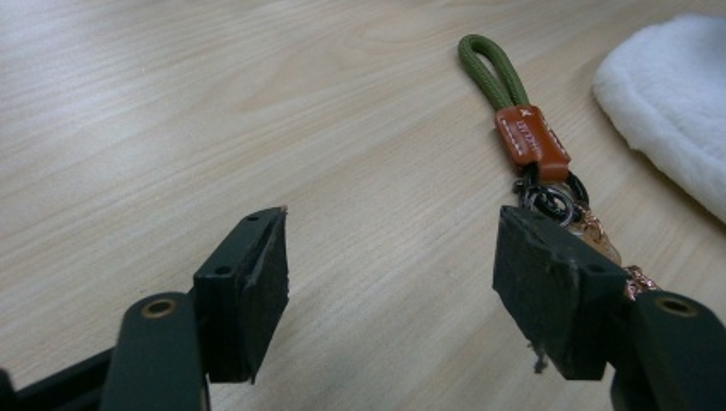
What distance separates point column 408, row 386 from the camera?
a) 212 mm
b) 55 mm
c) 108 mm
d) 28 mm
c
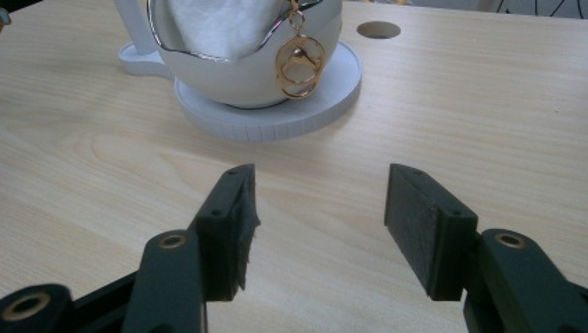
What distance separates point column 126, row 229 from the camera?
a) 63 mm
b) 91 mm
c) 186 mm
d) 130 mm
c
